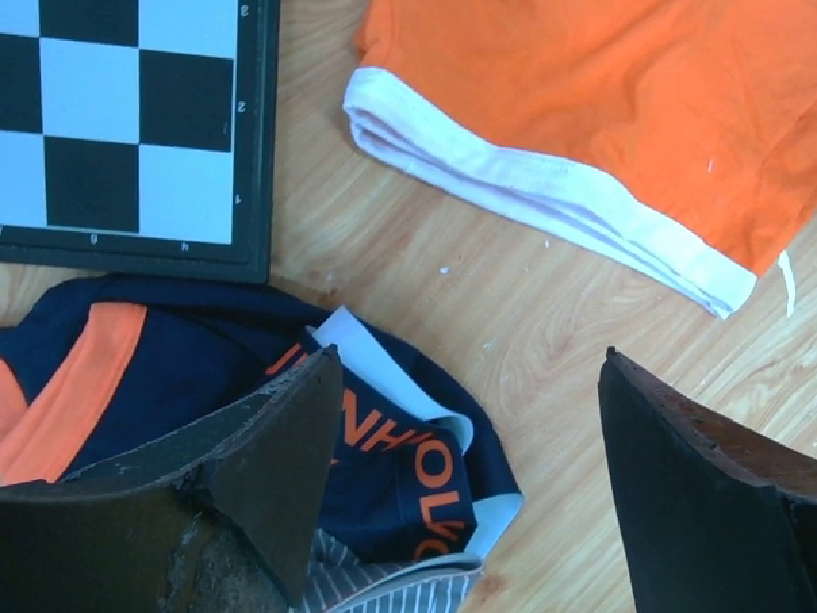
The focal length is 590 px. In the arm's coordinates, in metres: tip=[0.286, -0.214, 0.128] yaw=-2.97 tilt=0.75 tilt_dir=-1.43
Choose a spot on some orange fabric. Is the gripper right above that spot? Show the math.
Orange fabric: at (33, 456)
Where the gripper would land: (464, 296)
Gap right in the image ≈ -0.179 m
Gap up in the image ≈ -0.064 m
Image right, in the arm's axes = (cos(yaw), sin(yaw)) = (cos(-2.97), sin(-2.97)) = (-0.985, -0.171)
Image up, in the arm's axes = (-sin(yaw), cos(yaw)) = (0.171, -0.985)
Move = gap right * image right + gap up * image up = -0.179 * (-0.985, -0.171) + (-0.064) * (0.171, -0.985) = (0.165, 0.094) m
Target = tip + move = (0.286, -0.214) + (0.165, 0.094) = (0.451, -0.120) m
Distance to move = sqrt(0.165^2 + 0.094^2) = 0.190 m
Lined up (within 0.02 m)? 0.190 >= 0.02, so no
